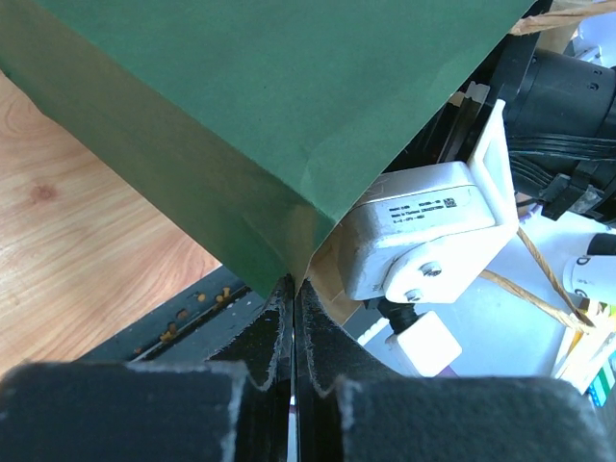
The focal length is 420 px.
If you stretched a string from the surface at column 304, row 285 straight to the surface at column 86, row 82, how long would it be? About 4.0 inches apart.
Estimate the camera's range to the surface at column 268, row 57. It's 4.2 inches away.
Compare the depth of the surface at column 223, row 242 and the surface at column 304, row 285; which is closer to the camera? Should be the surface at column 304, row 285.
